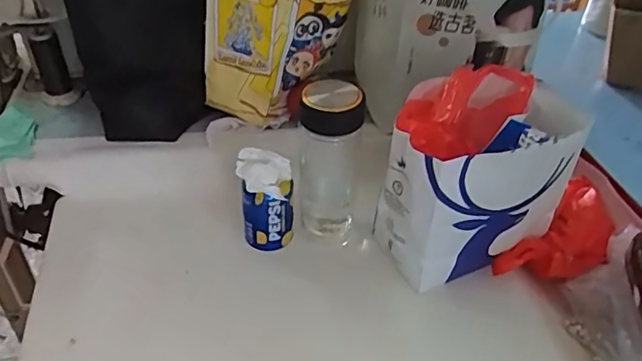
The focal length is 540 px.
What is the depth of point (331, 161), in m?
0.651
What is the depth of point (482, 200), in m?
0.617
